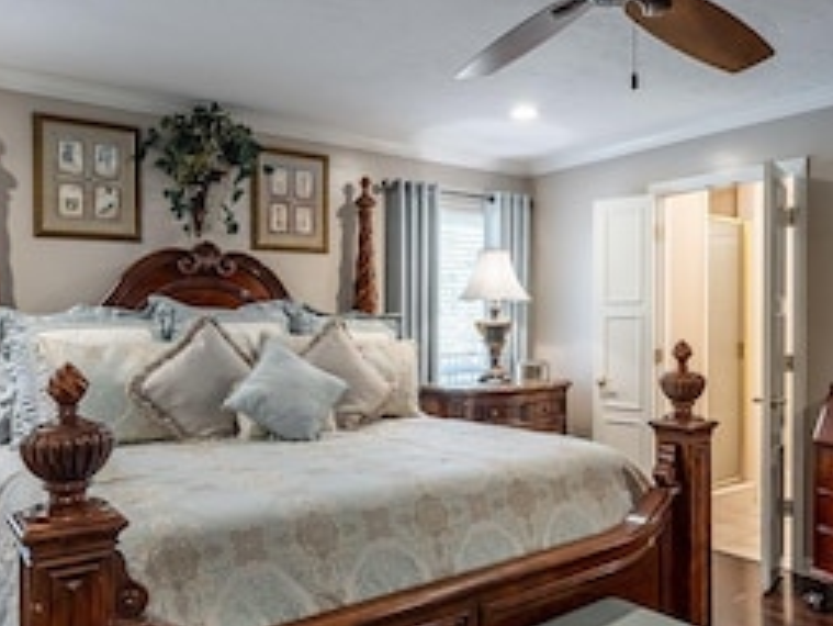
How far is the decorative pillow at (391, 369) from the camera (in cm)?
361.9
